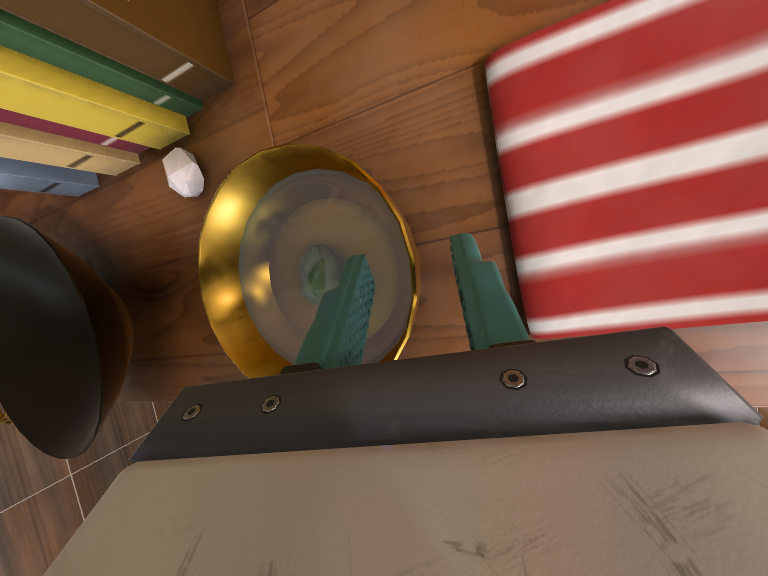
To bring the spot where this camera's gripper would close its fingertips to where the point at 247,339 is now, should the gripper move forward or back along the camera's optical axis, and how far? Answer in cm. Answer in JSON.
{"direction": "forward", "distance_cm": 6.4}

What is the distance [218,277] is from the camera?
0.691ft

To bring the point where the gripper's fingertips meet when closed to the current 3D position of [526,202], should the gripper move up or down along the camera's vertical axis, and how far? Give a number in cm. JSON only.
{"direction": "up", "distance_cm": 3.2}

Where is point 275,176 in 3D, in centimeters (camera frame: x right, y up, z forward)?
(-6.8, 7.0, 19.2)

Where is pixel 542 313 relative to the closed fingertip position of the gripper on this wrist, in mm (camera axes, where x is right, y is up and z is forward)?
(72, -27, 12)

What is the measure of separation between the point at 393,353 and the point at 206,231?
14.2cm

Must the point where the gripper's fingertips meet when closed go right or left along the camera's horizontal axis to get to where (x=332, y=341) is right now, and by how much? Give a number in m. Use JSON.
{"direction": "left", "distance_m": 0.030}

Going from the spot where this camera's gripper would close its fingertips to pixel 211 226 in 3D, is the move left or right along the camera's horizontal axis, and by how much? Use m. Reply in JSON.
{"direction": "left", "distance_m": 0.124}

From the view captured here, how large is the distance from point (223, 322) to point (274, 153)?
0.117 metres

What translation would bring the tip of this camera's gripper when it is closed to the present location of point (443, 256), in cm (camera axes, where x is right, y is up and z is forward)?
(2.4, 0.7, 3.8)

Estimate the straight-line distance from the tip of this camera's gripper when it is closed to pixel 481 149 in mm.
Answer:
81

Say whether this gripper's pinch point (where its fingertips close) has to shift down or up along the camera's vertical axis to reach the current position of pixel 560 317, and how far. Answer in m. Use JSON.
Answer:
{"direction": "down", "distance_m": 0.028}

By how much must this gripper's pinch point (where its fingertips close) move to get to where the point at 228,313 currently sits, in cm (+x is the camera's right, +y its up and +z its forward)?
(-12.2, -3.1, 6.2)

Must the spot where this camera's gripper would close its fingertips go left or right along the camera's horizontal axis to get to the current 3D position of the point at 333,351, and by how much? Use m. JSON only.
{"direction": "left", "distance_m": 0.029}

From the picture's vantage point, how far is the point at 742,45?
0.124m

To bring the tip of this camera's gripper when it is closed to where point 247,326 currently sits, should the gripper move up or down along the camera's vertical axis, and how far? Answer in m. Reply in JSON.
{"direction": "down", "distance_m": 0.041}

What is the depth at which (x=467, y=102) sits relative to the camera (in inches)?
6.78

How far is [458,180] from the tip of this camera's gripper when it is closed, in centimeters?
6.6

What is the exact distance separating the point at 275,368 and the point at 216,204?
11.3 cm

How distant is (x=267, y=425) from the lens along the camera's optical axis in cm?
6.2
